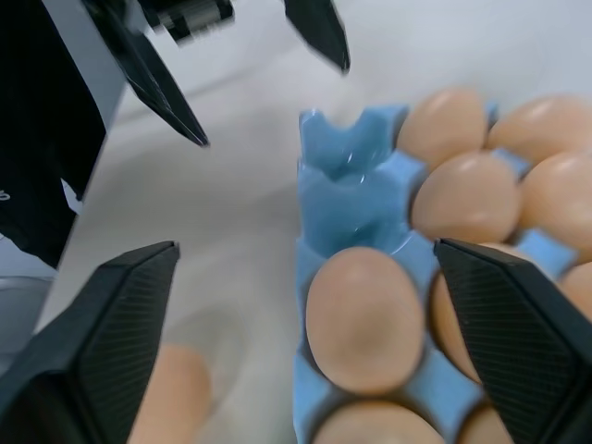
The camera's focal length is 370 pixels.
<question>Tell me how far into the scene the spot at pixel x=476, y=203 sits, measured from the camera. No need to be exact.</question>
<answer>132 millimeters</answer>
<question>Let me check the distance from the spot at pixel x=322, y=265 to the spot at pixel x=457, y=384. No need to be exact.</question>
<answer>54 millimeters</answer>
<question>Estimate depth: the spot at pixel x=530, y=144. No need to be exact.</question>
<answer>152 millimeters</answer>
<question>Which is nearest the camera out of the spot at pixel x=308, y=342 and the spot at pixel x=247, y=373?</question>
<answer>the spot at pixel x=308, y=342</answer>
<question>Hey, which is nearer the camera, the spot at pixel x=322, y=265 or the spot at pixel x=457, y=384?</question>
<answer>the spot at pixel x=457, y=384</answer>
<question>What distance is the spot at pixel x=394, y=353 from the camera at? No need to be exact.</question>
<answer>100 millimeters</answer>
